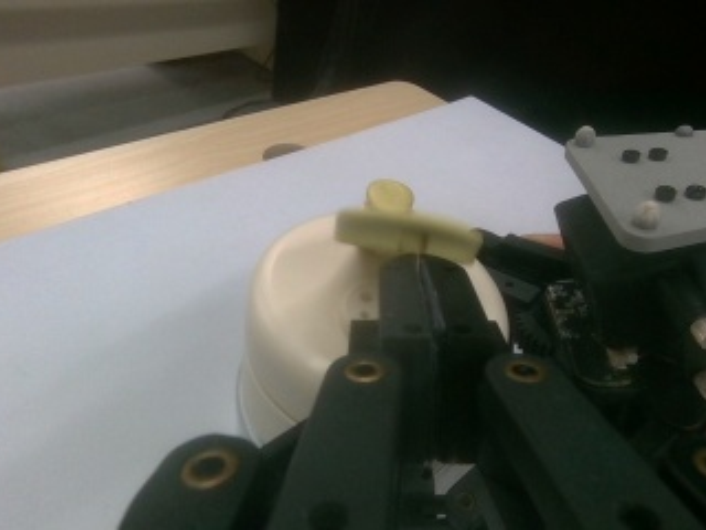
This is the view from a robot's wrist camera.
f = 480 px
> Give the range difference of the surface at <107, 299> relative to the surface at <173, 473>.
The range offset of the surface at <107, 299> beyond the surface at <173, 473> is 0.205 m.
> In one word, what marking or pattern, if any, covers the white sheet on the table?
None
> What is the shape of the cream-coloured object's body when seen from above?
Round
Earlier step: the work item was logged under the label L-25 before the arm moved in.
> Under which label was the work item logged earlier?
Label L-25
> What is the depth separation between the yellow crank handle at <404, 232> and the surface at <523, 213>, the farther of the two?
Depth-wise, the surface at <523, 213> exceeds the yellow crank handle at <404, 232> by 0.292 m.
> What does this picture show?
A black robotic gripper is at a pale yellow bar on top of a rounded cream-coloured object, which sits on a white sheet over a wooden table.
